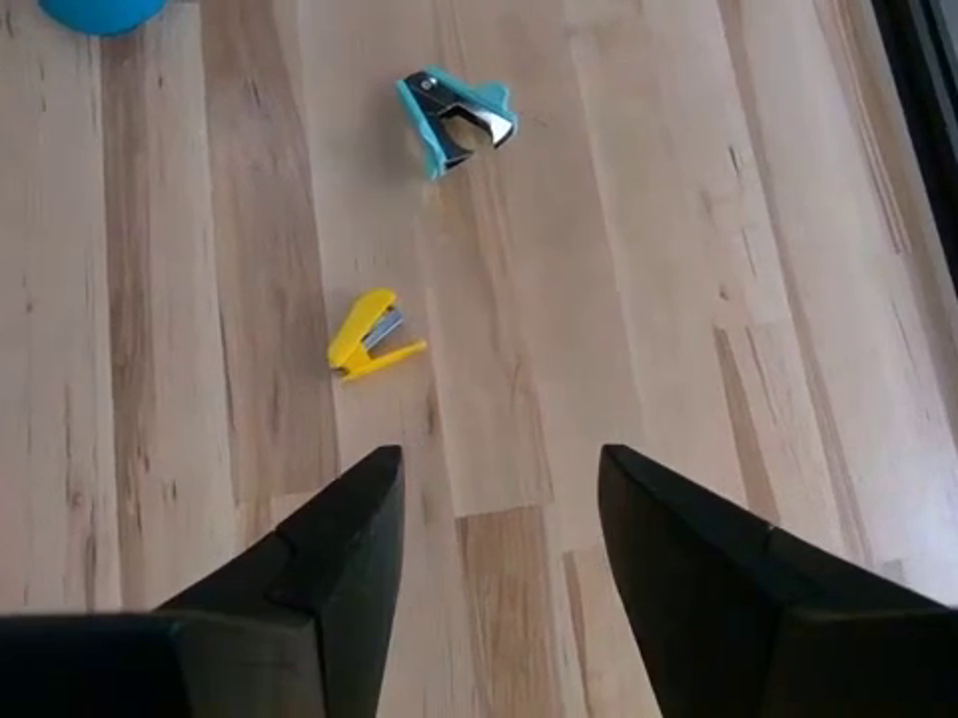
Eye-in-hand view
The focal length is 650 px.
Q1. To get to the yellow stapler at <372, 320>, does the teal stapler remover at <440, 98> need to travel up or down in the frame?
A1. down

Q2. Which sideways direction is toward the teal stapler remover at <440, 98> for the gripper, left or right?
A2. left

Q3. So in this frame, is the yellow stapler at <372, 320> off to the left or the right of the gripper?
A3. left

